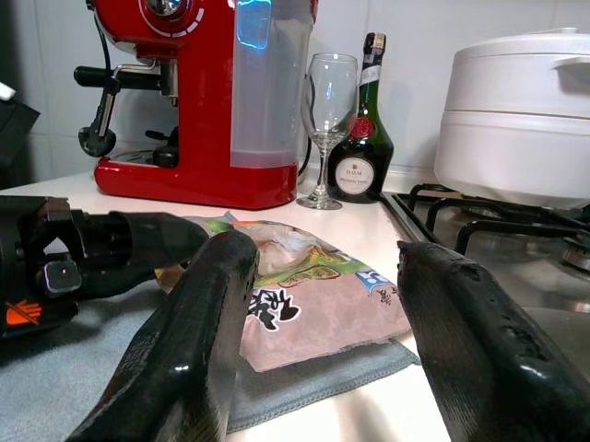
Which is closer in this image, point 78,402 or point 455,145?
point 78,402

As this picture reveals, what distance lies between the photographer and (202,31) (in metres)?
0.429

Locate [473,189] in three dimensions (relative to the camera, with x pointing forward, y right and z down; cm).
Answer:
(44.3, 21.5, -3.1)

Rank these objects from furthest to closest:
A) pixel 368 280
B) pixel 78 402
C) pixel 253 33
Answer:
pixel 253 33 > pixel 368 280 > pixel 78 402

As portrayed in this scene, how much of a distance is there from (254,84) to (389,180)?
0.321m

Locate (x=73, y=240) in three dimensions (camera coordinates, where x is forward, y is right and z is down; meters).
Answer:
(0.171, -0.103, 0.012)

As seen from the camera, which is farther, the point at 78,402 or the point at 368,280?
the point at 368,280

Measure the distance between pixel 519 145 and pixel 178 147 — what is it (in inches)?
15.72

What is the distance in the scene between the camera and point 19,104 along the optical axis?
17.1 centimetres

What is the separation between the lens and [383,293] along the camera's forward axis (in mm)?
205

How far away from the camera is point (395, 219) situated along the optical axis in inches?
19.68

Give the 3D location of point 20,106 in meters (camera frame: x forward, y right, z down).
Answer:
(0.172, -0.127, -0.050)

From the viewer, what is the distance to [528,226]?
324 mm

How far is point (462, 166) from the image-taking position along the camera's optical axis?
1.478 ft

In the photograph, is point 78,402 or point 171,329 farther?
point 78,402

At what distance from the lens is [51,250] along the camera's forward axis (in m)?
0.178

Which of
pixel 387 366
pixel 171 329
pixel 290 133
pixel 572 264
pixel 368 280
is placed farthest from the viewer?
pixel 290 133

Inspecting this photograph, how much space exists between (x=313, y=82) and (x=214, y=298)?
0.489 m

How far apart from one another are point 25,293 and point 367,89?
511 millimetres

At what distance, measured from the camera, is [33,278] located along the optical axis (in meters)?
0.158

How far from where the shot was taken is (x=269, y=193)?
491mm

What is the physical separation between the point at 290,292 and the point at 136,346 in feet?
0.430

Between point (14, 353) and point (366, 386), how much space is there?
160 millimetres
